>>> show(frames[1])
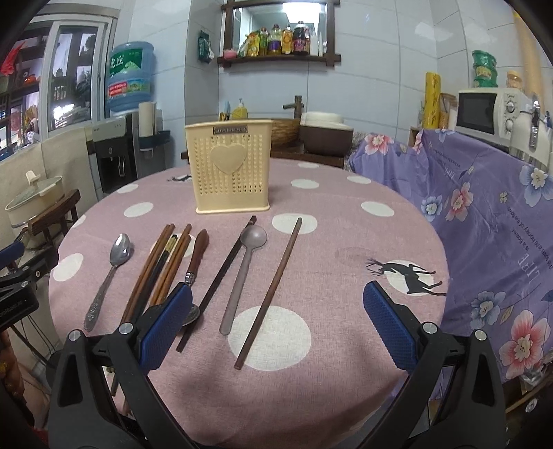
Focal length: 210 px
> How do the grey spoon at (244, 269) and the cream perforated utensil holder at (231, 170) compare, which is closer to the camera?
The grey spoon
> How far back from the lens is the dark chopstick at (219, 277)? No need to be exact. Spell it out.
Twenty-two centimetres
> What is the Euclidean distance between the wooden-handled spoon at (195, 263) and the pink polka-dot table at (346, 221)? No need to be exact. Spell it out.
Twenty-four centimetres
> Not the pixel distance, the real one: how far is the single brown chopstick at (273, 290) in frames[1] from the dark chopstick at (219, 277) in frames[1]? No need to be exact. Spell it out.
Six centimetres
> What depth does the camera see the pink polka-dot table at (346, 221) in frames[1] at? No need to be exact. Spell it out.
Thirty-four centimetres
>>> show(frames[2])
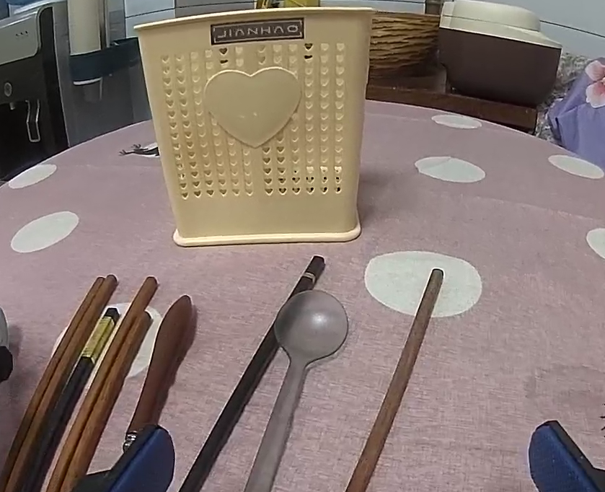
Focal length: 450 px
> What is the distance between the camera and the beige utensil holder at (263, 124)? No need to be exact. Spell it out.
Twenty-six centimetres
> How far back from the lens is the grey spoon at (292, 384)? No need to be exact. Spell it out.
Nineteen centimetres
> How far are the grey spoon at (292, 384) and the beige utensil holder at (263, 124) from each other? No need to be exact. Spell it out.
Fifteen centimetres
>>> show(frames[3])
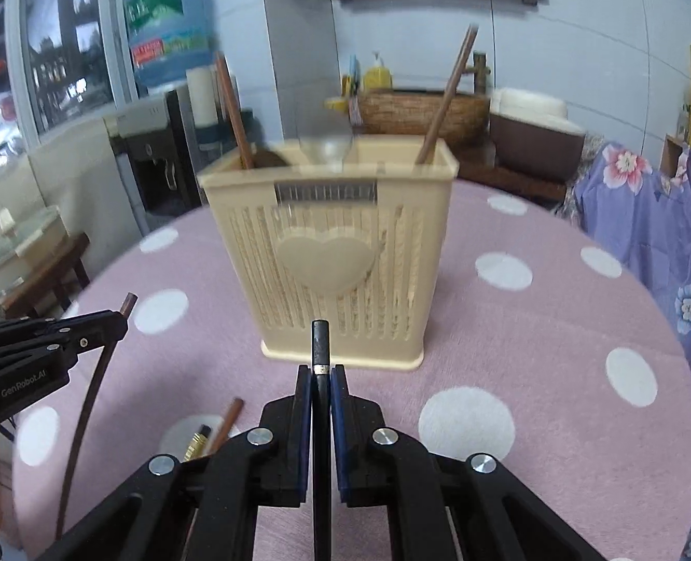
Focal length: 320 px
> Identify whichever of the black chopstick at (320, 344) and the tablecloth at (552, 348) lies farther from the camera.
The tablecloth
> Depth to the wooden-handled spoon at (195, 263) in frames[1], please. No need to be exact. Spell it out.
Twenty-three centimetres
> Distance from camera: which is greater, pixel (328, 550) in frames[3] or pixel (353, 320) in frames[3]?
Pixel (353, 320) in frames[3]
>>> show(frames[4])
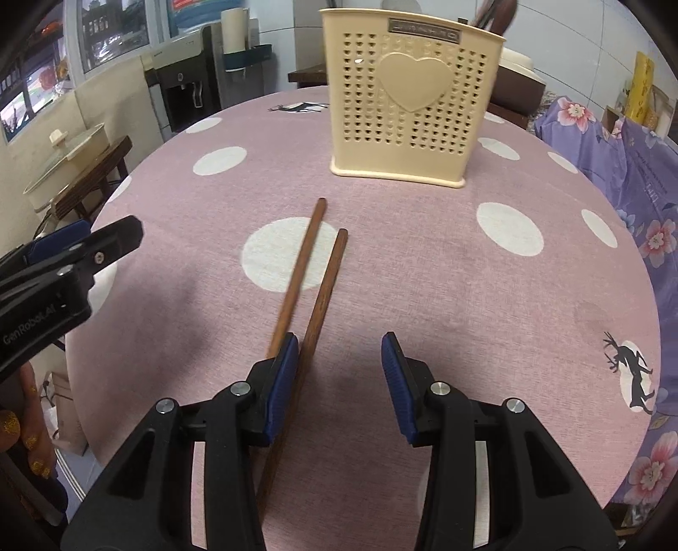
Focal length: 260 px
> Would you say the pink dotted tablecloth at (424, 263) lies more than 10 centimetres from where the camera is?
Yep
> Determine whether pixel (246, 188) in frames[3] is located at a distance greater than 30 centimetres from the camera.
Nope
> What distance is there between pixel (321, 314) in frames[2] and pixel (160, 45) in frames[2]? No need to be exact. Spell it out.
Eighteen centimetres
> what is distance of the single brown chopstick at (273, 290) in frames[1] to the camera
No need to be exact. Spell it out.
Twenty-one centimetres
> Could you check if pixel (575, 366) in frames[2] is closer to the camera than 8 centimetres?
Nope
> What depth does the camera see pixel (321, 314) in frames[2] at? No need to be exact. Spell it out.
Twenty-one centimetres
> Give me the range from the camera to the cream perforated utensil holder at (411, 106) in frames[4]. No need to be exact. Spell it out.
Seventeen centimetres
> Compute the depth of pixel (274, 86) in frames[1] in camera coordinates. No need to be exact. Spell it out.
One hundred twelve centimetres
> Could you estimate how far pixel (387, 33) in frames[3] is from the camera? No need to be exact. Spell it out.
Eighty-eight centimetres
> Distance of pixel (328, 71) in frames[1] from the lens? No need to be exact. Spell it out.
One hundred two centimetres
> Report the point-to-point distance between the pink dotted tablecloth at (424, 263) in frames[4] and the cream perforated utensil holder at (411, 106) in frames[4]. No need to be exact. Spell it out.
Twelve centimetres
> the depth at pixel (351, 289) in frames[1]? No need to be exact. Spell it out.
Twenty-one centimetres
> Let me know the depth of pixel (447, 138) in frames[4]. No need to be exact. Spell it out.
Nineteen centimetres
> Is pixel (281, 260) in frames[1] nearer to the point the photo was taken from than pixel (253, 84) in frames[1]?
Yep
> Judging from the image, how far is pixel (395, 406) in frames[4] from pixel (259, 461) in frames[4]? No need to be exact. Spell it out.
Seven centimetres
